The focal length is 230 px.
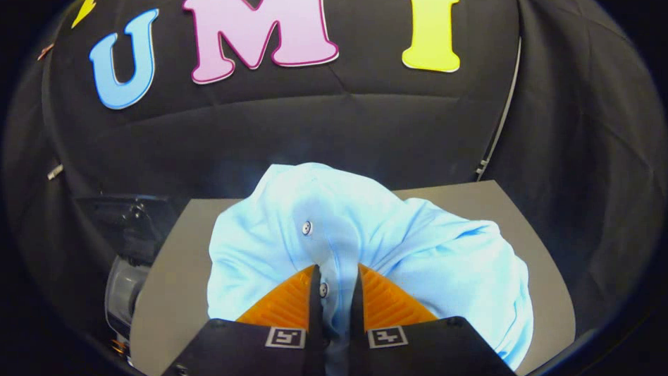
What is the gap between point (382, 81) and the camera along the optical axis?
478mm

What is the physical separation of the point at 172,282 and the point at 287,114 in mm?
480

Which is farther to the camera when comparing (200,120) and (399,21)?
(200,120)

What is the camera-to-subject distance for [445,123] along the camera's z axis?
21.98 inches

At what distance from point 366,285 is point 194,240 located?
17.8cm

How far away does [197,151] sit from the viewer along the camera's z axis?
1.839 feet

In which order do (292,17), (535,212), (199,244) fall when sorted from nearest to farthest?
(199,244) < (292,17) < (535,212)

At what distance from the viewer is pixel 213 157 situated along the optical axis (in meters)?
0.579

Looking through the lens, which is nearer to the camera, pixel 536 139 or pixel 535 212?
pixel 536 139

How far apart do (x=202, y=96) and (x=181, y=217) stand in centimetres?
40.7

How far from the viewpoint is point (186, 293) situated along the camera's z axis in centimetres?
14.2

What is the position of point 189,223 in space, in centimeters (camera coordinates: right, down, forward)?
(-16.1, 4.7, 21.9)

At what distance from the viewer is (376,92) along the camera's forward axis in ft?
1.631

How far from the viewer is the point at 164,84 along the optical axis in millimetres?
418

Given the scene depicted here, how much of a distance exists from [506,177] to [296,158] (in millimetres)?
656

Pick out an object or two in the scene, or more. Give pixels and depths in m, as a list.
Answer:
- grey worktop (179,278): 0.155 m

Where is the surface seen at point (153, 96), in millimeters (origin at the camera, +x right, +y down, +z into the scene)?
(-492, -269, 432)

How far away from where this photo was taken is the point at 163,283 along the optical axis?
0.147m
